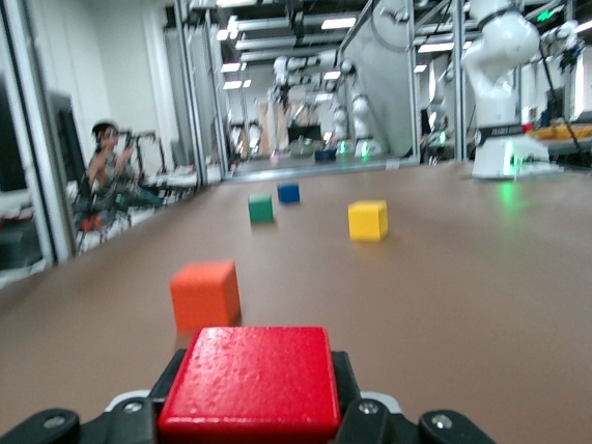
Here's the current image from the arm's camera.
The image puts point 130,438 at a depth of 96 mm.
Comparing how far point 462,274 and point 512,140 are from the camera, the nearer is point 462,274.
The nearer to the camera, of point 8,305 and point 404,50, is point 8,305.
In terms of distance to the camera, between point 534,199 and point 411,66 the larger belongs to point 411,66.
